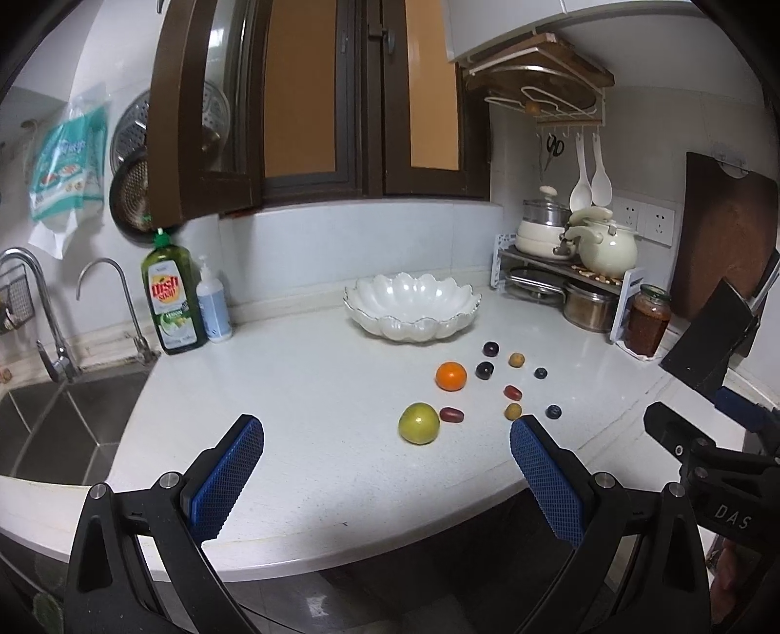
1. With the gripper opened to 60 mm, will the round green apple-like fruit at pixel 418,423 fit between the fingers?
Yes.
